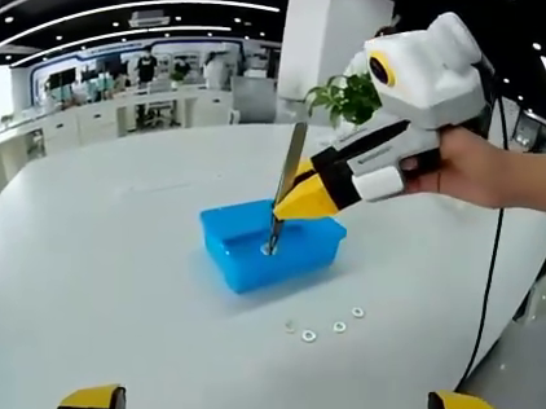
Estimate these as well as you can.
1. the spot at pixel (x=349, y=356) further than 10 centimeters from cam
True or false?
True
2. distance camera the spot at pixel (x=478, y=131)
Estimated at 17.4 centimeters.
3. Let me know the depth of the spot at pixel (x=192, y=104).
260.3 centimeters, roughly.
